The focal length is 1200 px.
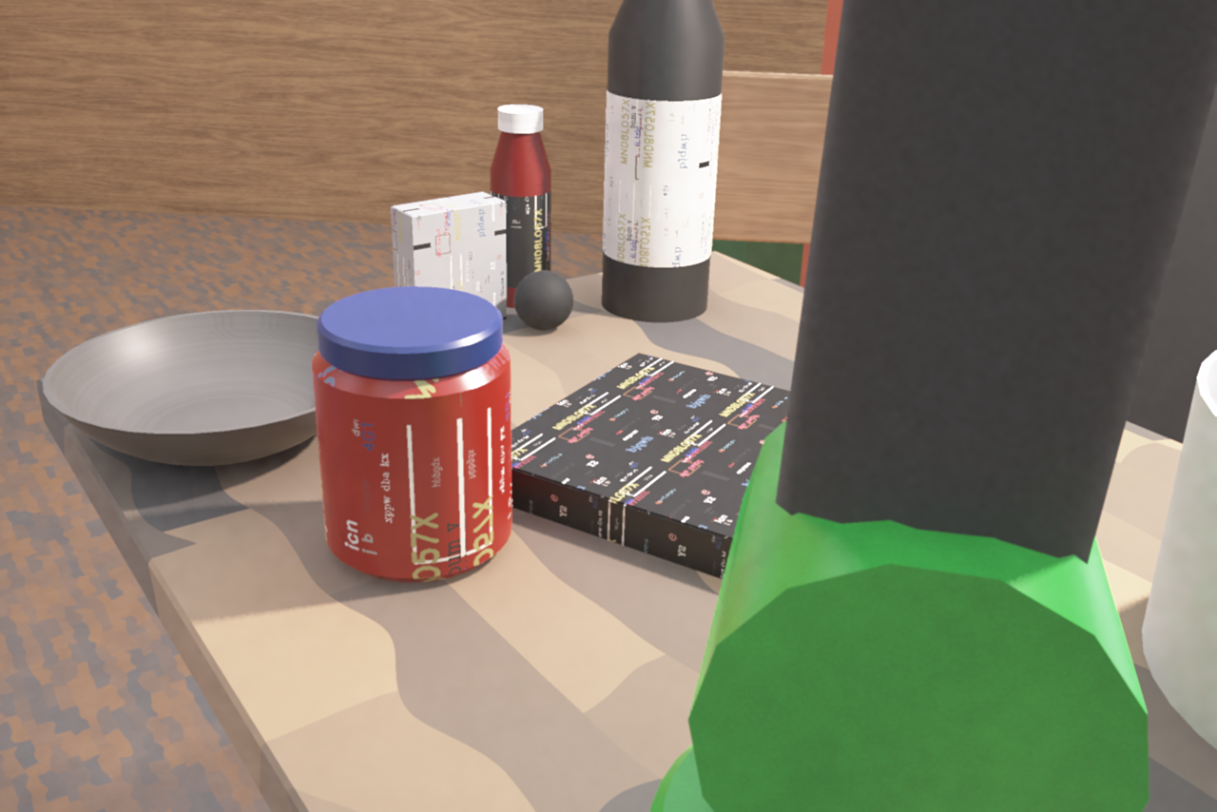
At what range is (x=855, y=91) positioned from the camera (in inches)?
9.63

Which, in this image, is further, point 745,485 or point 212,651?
point 745,485

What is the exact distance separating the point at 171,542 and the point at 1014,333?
0.423 metres

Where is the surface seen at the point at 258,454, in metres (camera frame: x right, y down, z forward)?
(-0.174, 0.024, 0.593)

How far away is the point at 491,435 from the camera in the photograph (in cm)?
50.6

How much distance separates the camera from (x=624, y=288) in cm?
82.0

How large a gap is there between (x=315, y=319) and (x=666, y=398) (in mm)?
214

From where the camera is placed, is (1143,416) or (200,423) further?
(1143,416)

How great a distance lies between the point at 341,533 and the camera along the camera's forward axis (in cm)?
51.7

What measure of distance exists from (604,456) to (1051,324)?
1.192ft

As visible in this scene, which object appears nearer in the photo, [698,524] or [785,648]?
[785,648]

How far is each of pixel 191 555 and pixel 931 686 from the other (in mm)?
379

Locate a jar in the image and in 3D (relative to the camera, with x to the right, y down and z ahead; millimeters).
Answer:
(414,432), at (-79, 11, 485)

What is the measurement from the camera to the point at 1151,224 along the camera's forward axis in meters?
0.237

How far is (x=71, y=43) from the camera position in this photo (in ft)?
12.926

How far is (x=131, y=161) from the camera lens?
4.091 meters

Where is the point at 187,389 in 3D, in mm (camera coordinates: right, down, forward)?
(-240, -10, 683)

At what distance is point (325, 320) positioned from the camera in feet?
1.636

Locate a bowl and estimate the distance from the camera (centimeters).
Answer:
(193, 386), 68.5 centimeters
